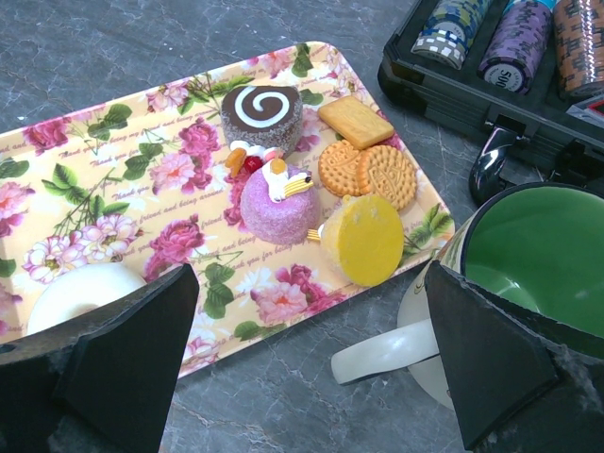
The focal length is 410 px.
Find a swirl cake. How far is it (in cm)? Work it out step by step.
Pixel: (260, 111)
Edges: (222, 117), (301, 120)
Apparent size = √((301 − 222)² + (120 − 117)²) = 79 px
Physical size ≈ 5.5 cm
Distance = focal length × physical size ÷ apparent size = 410 × 5.5 ÷ 79 = 28.5 cm
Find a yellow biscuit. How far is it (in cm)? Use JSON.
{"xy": [362, 238], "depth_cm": 24.7}
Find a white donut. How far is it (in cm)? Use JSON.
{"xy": [88, 291], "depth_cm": 22.8}
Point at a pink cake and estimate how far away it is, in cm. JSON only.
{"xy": [282, 207], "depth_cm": 26.2}
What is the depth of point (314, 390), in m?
0.247
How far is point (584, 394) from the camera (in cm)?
6.2
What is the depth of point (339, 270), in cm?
24.9
